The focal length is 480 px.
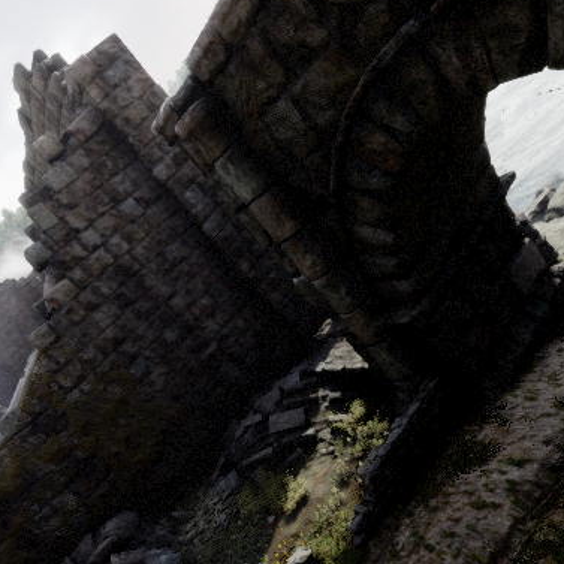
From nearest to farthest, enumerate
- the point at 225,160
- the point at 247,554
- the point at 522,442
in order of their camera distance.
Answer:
the point at 522,442
the point at 225,160
the point at 247,554

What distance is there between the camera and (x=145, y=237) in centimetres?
1045

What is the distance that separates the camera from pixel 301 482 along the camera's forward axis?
7.35m

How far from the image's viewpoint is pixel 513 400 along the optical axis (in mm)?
5945

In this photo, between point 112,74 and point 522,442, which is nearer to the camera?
point 522,442

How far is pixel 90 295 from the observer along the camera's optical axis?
983 cm

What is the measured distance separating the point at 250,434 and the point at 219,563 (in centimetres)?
284

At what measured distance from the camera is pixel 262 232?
7086mm

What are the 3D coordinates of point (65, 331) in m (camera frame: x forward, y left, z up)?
(9.52, 4.21, -1.03)

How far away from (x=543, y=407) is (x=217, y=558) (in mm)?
5223

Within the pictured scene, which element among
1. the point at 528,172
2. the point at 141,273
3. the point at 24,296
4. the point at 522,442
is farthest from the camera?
the point at 24,296

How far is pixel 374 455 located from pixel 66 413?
648 cm

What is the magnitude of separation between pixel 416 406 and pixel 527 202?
39.2ft

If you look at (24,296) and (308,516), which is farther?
(24,296)

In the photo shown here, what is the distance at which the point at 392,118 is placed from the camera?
4583mm

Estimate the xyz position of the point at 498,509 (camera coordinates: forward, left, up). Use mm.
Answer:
(4472, -2220, -2324)

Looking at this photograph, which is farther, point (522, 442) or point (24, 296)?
point (24, 296)

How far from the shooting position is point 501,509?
175 inches

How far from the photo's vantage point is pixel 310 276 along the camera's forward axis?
6454mm

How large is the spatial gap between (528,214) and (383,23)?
11.9 meters

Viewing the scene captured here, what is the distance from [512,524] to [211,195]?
8.67 m

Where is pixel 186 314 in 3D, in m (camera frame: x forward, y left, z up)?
(10.58, 2.07, -0.79)

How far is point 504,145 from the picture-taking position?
25953mm
